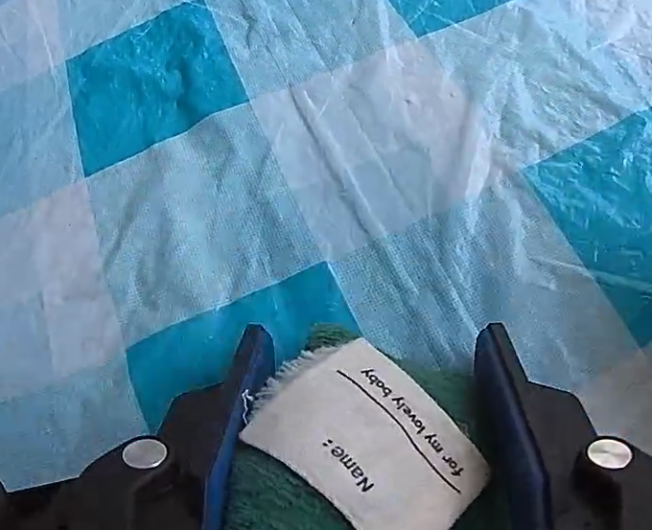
Query: How far away from the viewer does pixel <461, 387> sit, in centimeters? Round it.
Result: 11 cm
Query: How far away from the viewer does pixel <314, 375> sit, in centimeters? Round it.
Result: 10 cm
Query: How far away from the viewer does pixel <567, 504> sit, in centimeters? Round it.
Result: 7 cm
Query: How far away from the viewer does pixel <501, 257> sit, in centimeters? Round it.
Result: 14 cm
Query: How far away from the viewer does pixel <117, 287> sit, in centimeters? Round it.
Result: 15 cm
